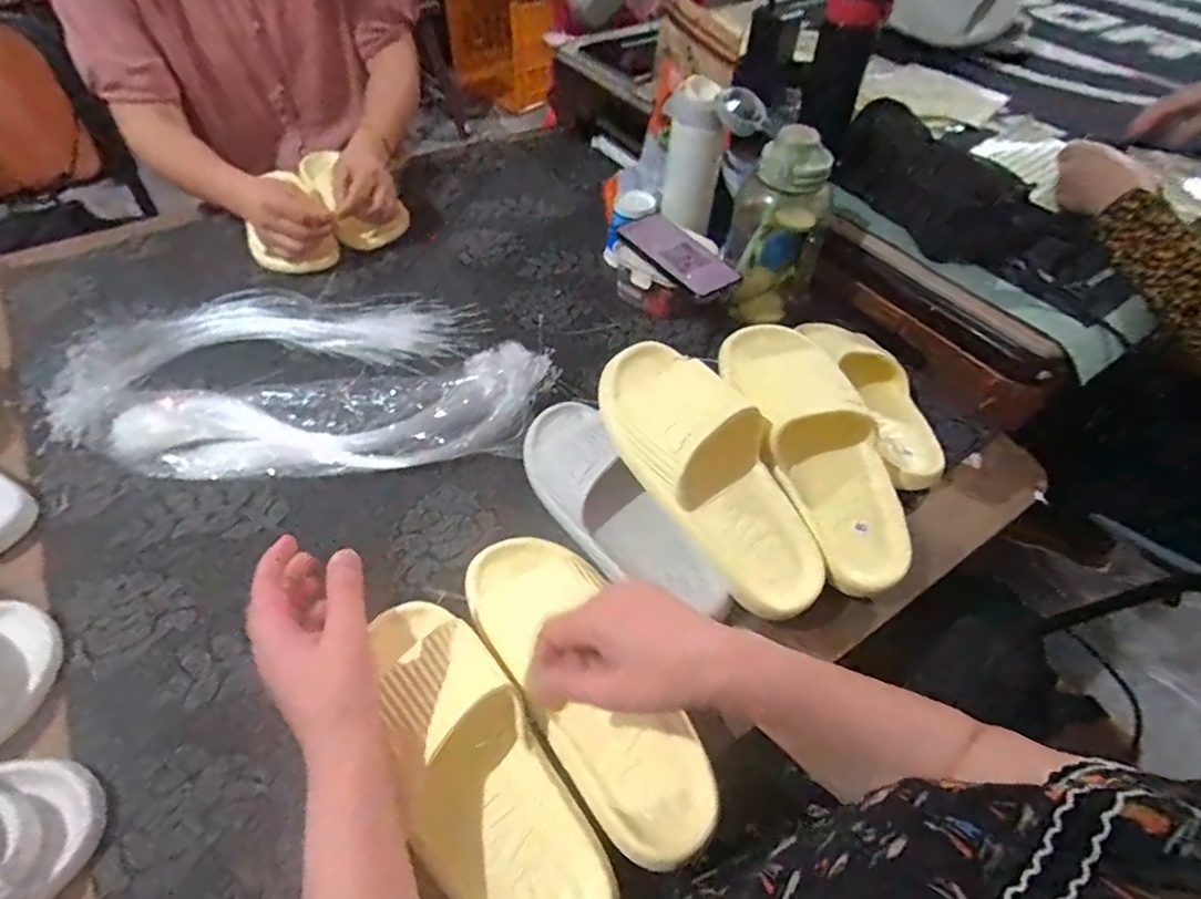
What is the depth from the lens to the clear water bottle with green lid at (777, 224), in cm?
71.3
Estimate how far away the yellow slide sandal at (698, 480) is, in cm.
51.2
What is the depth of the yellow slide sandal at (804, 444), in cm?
54.8
